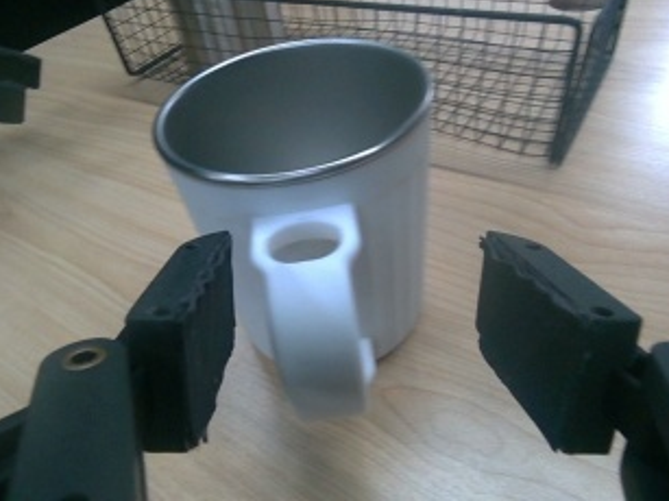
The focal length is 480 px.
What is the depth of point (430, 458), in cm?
16.0
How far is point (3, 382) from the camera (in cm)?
21.1
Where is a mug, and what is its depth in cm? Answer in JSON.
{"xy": [293, 127], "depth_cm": 18.6}
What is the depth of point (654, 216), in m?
0.223
